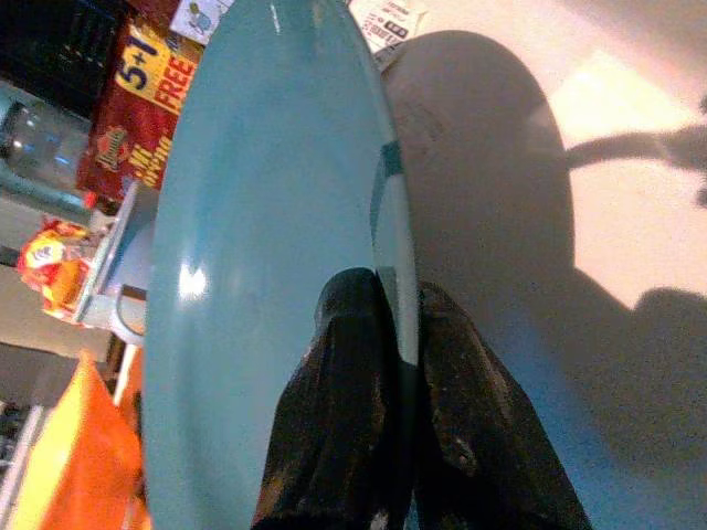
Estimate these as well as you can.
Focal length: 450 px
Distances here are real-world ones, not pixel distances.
| the spot at pixel (686,282) distance from the spot at pixel (655,464) | 0.036 metres |
| the spot at pixel (148,306) depth estimate | 0.247 metres |
| the spot at pixel (655,464) camera distance | 0.085 metres |
| the spot at pixel (622,86) depth value | 0.107 metres |
